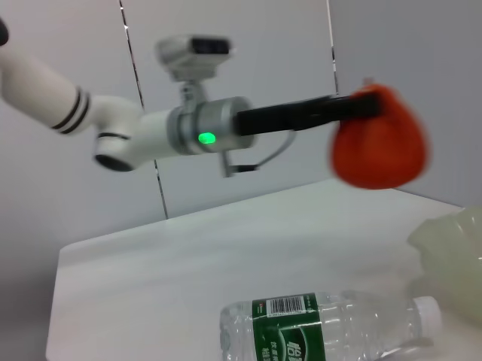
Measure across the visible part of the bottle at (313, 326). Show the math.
Physical size ≈ 17.4 cm
Opposite edges: (220, 326), (441, 326)
Apparent size = 441 − 220 = 221 px
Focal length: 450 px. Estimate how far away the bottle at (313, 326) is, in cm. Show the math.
Depth = focal length × physical size ÷ apparent size = 450 × 17.4 ÷ 221 = 35.4 cm
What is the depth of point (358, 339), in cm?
35.3
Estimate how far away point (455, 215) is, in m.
0.508
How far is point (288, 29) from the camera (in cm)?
87.9
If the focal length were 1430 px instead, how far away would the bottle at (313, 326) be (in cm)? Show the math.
Depth = focal length × physical size ÷ apparent size = 1430 × 17.4 ÷ 221 = 112.6 cm
